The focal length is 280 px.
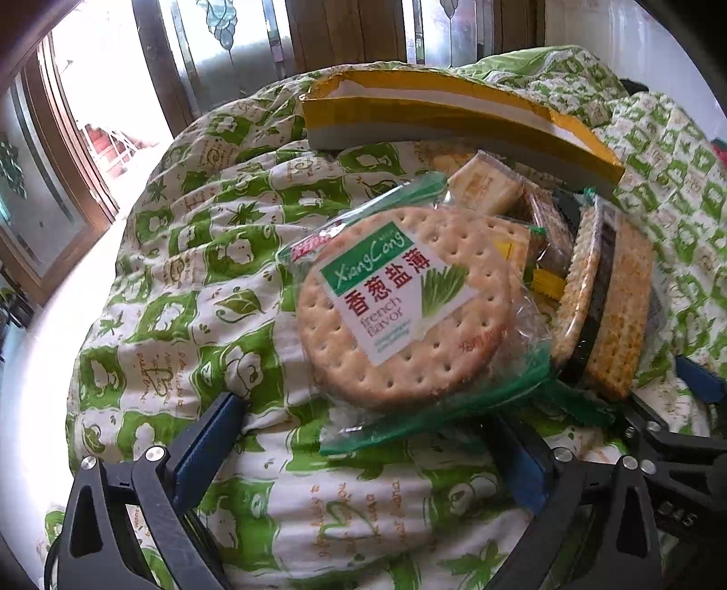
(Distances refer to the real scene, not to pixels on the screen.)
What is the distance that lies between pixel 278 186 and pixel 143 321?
0.399 feet

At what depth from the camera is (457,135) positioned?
0.523 feet

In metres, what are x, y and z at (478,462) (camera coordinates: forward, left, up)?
(0.077, -0.040, -0.050)

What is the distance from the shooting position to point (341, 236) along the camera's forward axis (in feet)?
0.34

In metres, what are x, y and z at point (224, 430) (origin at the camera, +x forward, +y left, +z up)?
(0.086, 0.049, -0.043)

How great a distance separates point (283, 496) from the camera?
0.236 feet

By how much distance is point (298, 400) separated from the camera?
0.324 feet

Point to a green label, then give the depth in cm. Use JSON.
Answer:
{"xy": [363, 261], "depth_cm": 9.6}

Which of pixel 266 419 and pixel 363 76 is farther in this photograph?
pixel 363 76

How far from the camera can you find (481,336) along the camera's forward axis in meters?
0.07

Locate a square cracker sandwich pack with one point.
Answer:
(605, 300)

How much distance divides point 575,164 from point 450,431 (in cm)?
24.3

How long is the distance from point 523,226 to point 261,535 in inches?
6.33

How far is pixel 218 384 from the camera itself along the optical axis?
10.2 centimetres

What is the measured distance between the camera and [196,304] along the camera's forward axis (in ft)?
0.42

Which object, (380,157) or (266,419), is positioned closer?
(266,419)

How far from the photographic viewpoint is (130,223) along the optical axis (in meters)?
0.18

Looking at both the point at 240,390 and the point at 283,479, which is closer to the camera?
the point at 283,479

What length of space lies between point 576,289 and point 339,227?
0.341ft
